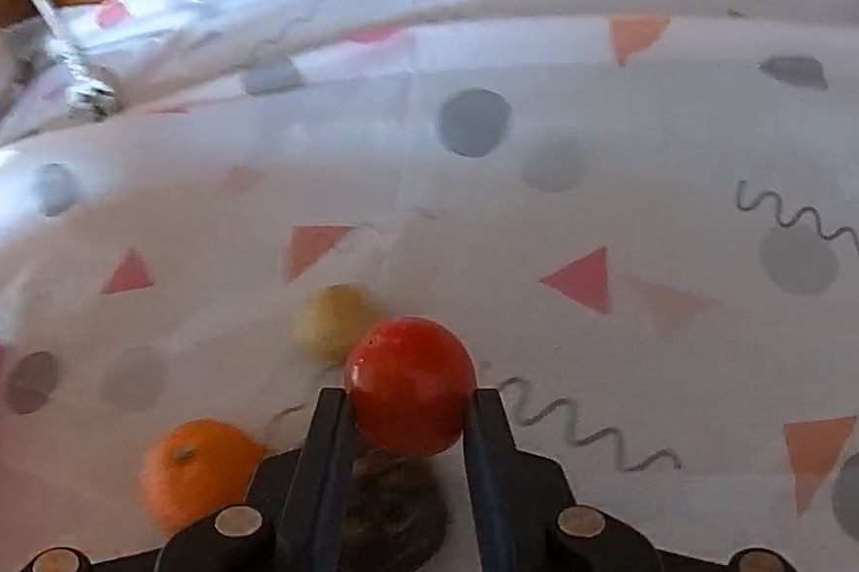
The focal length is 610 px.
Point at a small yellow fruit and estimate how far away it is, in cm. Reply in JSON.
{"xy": [341, 311], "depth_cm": 19.5}
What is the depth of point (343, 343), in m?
0.191
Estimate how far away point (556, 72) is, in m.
0.235
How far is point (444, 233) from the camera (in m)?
0.222
